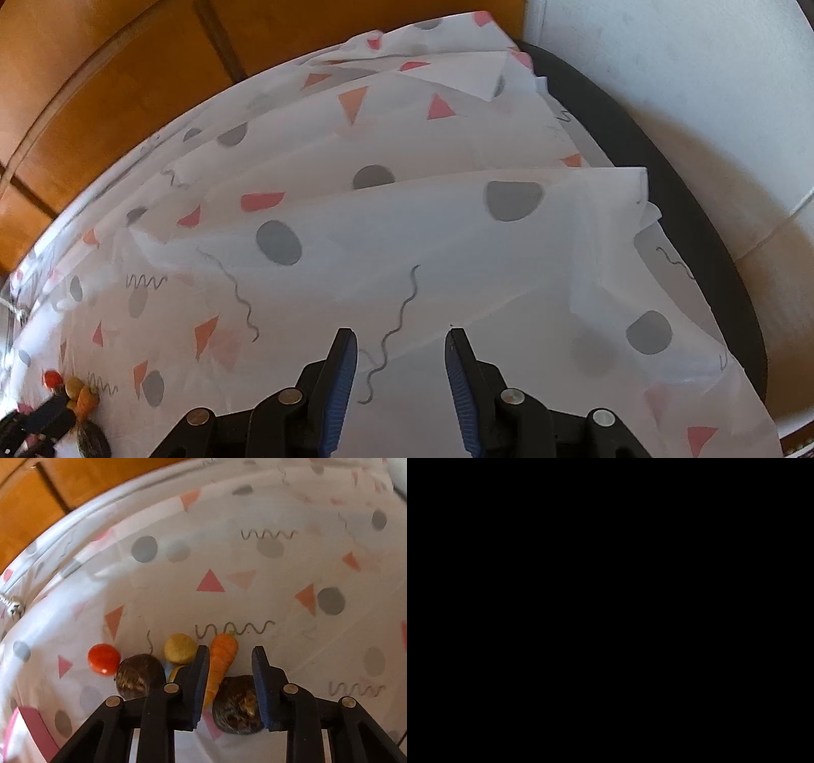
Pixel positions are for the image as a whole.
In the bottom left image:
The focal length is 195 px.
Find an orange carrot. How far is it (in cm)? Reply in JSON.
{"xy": [222, 664], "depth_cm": 13.7}
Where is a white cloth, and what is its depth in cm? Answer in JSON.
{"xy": [263, 576], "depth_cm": 18.9}
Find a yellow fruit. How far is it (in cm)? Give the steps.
Location: (180, 648)
Edge pixels: (174, 664), (185, 634)
Span in the image = √((185 − 174)² + (664 − 634)²) = 32 px
Actual span ≈ 2.4 cm
Distance = focal length × actual span / span in the image = 195 × 2.4 / 32 = 14.6 cm
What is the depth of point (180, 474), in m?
0.25
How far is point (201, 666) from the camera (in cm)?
8.7
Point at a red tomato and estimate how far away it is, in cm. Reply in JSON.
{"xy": [103, 659], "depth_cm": 13.2}
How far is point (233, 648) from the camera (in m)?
0.14
